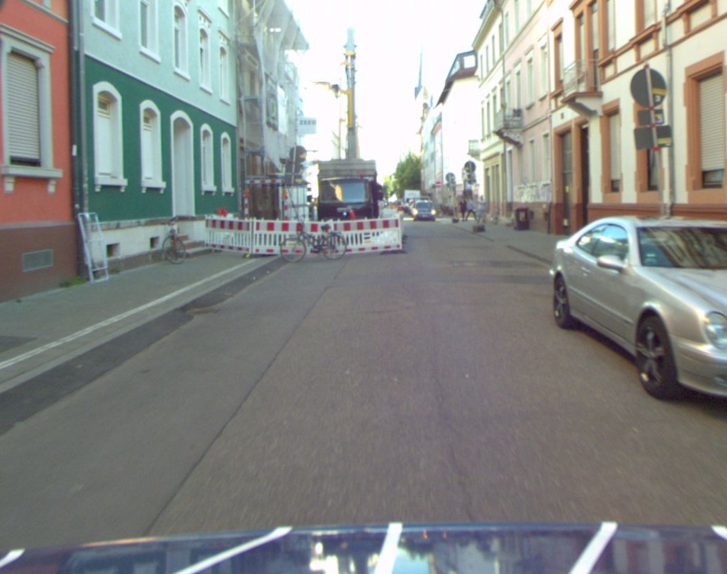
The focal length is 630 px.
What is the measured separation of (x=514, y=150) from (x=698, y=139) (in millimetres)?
19106

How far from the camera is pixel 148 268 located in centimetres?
1509

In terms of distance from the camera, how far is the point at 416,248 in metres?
21.1

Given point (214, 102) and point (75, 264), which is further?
point (214, 102)

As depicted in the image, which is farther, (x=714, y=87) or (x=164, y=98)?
(x=164, y=98)

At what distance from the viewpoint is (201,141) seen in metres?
19.1

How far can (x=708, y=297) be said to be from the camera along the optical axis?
16.3ft

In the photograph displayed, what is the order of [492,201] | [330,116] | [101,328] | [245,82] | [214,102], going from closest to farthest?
[101,328], [214,102], [245,82], [492,201], [330,116]

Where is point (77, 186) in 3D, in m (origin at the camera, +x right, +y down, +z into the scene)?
(-5.23, -1.92, 11.84)

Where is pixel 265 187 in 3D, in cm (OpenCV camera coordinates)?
(-445, -472, 2933)

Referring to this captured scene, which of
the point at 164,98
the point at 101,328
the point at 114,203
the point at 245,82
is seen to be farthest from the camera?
the point at 245,82

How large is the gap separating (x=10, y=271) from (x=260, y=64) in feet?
49.7

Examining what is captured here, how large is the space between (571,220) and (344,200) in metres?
9.02

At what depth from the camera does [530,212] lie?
27.4 meters

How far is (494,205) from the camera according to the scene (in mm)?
38239

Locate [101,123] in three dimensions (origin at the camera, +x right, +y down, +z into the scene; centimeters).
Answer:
(-535, -340, 1298)

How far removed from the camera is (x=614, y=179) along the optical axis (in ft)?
57.3

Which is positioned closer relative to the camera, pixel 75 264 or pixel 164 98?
pixel 75 264

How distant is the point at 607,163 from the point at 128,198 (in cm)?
1283

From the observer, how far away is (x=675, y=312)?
15.4 feet

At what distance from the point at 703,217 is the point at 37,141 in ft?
39.9

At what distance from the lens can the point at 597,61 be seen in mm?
18141

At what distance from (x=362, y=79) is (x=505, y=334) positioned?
95.5ft
